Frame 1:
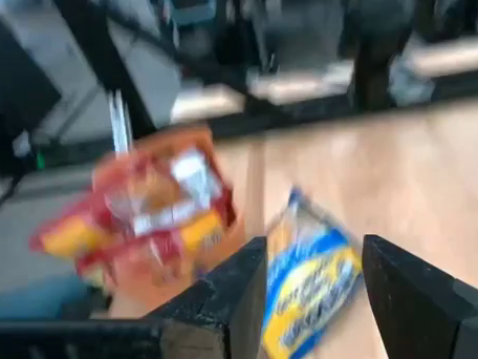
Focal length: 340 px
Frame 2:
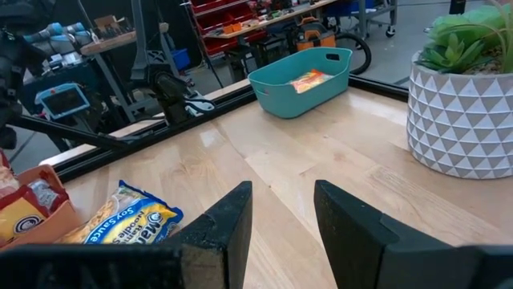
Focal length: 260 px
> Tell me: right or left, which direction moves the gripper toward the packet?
Left
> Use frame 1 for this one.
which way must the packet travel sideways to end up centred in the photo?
Left
